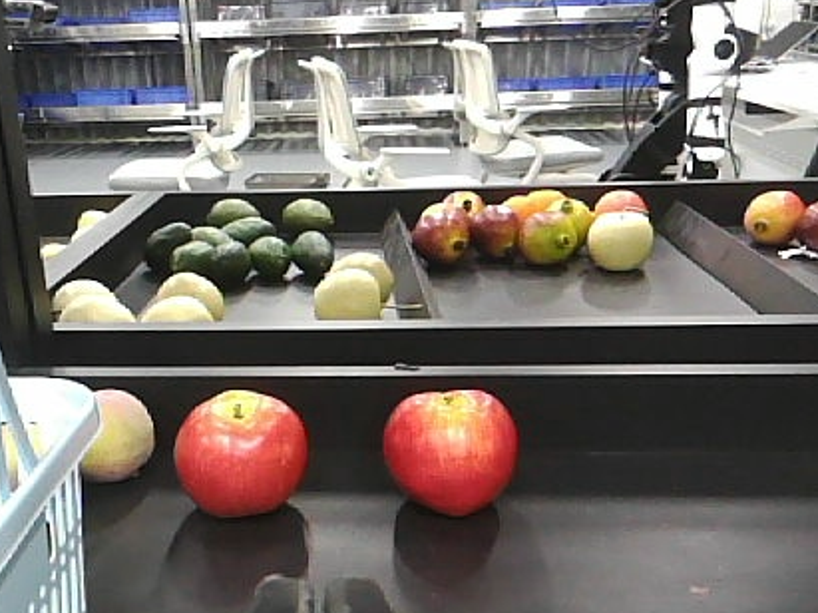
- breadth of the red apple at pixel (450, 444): 9.4 centimeters
